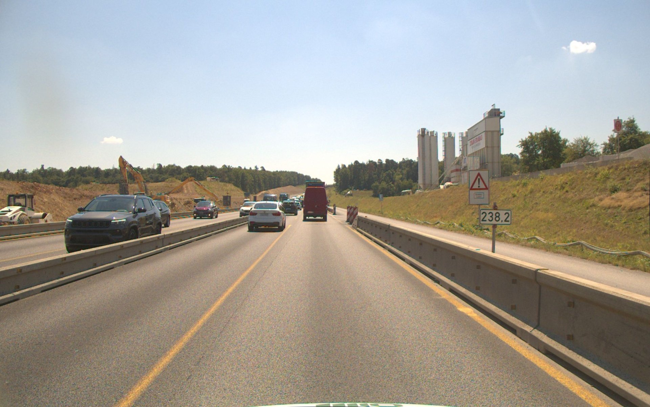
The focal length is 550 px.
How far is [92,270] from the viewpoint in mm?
11061

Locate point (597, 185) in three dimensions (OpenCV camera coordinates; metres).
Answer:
(14.29, -0.75, 29.30)

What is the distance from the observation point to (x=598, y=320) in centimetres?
494

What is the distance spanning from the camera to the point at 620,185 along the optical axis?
27.5m

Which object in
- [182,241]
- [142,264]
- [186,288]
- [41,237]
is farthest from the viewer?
[41,237]

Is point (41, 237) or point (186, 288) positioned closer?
point (186, 288)

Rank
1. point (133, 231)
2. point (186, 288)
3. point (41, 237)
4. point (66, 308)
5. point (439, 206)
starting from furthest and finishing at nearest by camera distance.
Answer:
point (439, 206) → point (41, 237) → point (133, 231) → point (186, 288) → point (66, 308)

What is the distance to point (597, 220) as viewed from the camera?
2467 centimetres

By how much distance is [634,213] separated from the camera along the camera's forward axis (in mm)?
22897

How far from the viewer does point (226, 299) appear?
28.2 ft

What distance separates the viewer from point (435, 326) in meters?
6.85

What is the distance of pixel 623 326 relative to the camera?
4533 millimetres

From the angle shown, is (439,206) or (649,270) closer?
(649,270)

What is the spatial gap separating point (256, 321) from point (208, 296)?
221 centimetres

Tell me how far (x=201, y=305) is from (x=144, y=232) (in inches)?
365

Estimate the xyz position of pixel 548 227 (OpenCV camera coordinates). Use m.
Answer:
(10.91, 1.30, 27.40)

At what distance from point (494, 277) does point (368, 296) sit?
2122mm

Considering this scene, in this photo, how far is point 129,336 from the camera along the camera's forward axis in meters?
6.19

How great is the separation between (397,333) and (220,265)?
737 cm

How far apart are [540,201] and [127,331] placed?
102 ft

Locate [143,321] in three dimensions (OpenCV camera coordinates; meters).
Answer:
(-2.38, 1.47, 6.97)

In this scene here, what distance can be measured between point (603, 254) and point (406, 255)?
6666mm

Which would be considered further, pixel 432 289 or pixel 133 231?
pixel 133 231
